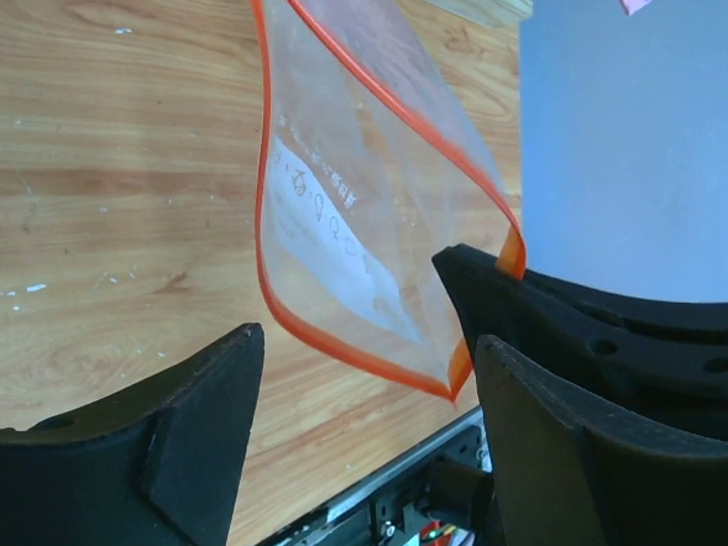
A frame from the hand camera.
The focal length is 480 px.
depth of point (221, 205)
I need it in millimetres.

328mm.

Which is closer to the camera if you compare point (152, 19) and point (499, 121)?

Point (152, 19).

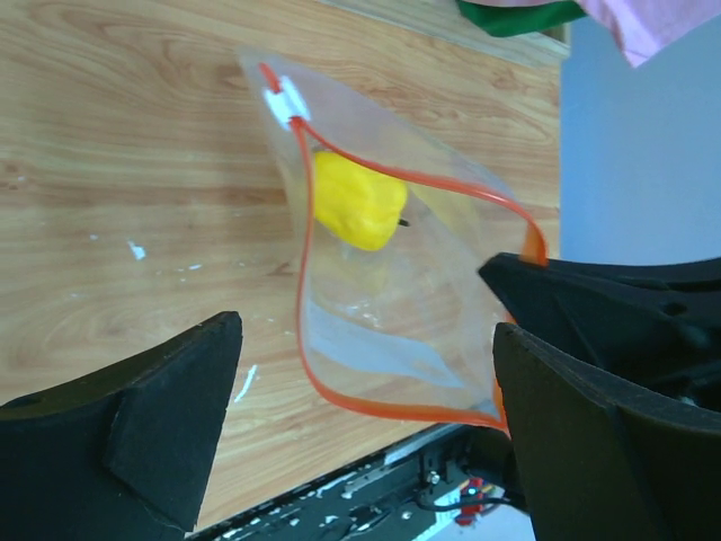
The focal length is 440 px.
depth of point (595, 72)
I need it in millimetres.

692mm.

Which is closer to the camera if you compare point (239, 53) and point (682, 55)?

Point (239, 53).

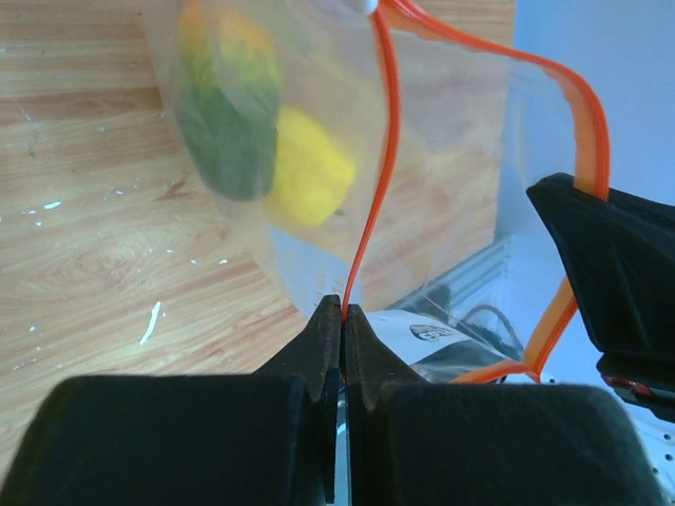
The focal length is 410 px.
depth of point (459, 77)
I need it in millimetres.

500mm.

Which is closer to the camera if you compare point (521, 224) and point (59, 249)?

Point (59, 249).

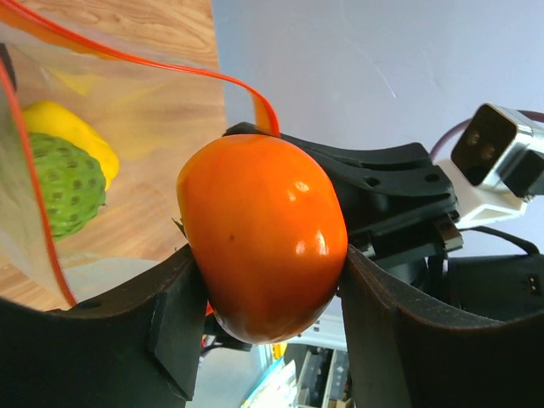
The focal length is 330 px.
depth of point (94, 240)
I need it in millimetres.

368mm.

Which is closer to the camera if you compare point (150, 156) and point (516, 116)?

Point (516, 116).

